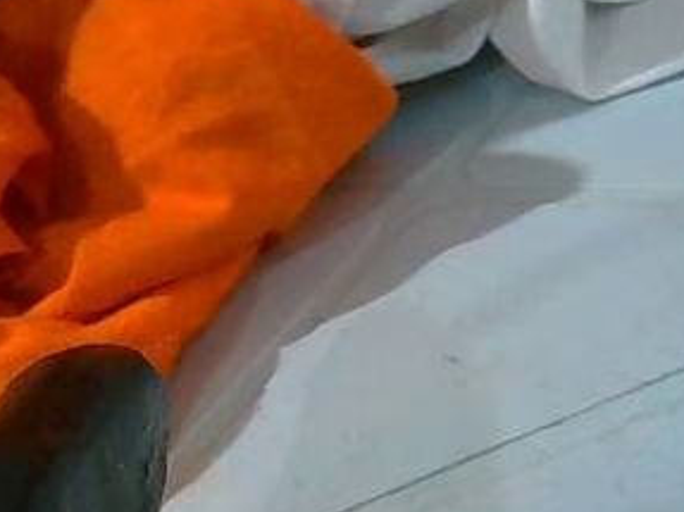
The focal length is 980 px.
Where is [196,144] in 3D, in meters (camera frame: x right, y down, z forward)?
(-0.024, -0.018, 0.164)

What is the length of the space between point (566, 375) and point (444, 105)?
0.284 ft

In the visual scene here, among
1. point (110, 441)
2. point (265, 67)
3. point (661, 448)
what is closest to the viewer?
point (110, 441)

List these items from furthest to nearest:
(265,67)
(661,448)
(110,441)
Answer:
(265,67), (661,448), (110,441)

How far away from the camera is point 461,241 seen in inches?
6.98

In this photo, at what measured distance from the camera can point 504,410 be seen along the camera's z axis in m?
0.141

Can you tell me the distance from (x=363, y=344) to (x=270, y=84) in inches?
1.80

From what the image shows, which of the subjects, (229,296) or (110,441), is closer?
(110,441)

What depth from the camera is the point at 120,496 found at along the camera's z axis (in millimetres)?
87

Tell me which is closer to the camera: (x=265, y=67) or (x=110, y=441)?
(x=110, y=441)

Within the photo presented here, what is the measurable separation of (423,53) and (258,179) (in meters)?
0.054

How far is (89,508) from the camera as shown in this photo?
0.259 ft

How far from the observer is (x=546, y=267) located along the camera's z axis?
164 mm

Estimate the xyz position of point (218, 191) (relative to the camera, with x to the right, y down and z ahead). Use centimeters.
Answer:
(-2.0, -1.0, 16.5)

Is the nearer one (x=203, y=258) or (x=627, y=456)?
(x=627, y=456)

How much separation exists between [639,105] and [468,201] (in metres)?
0.040

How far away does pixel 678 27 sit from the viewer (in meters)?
0.196

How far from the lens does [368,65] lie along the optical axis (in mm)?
168

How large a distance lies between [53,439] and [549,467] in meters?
0.074

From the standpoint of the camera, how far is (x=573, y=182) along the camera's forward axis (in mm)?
180

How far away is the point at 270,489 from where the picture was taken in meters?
0.145

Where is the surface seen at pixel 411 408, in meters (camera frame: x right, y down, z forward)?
(0.011, 0.024, 0.148)

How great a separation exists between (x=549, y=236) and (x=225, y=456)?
6.8 cm
